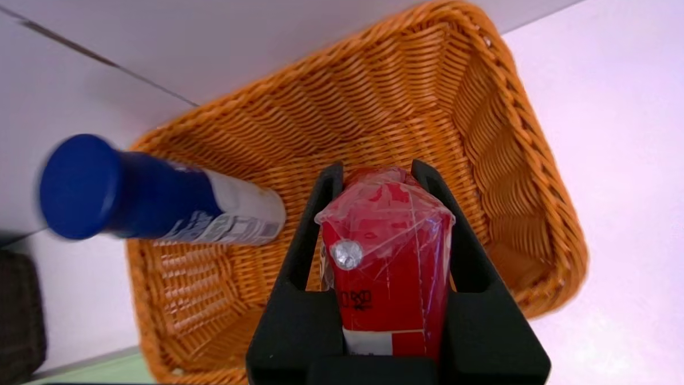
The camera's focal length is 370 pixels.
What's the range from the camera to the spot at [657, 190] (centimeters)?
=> 25.7
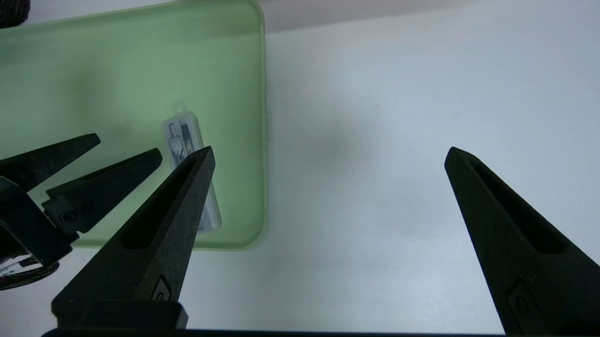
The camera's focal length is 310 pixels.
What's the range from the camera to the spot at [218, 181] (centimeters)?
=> 32.2
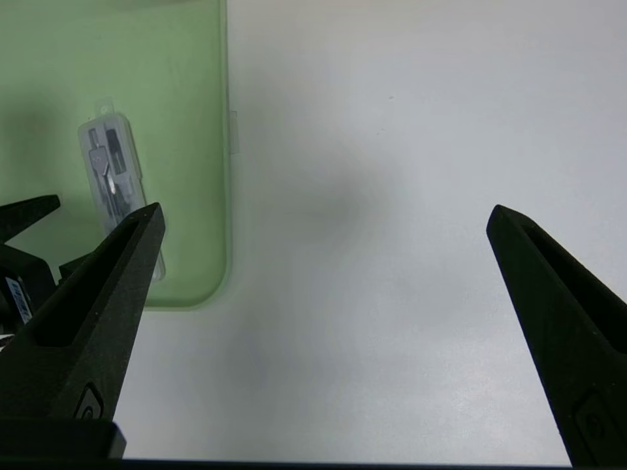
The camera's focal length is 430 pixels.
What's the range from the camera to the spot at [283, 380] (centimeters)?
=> 28.9
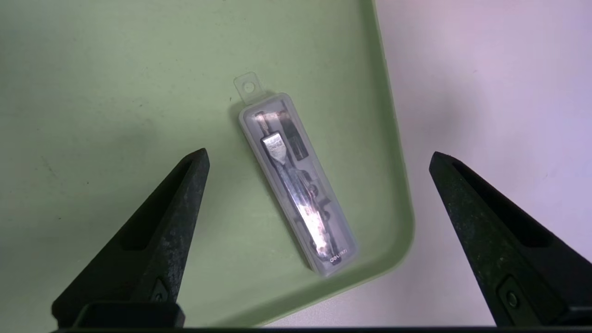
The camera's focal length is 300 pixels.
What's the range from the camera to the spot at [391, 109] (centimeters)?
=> 22.9
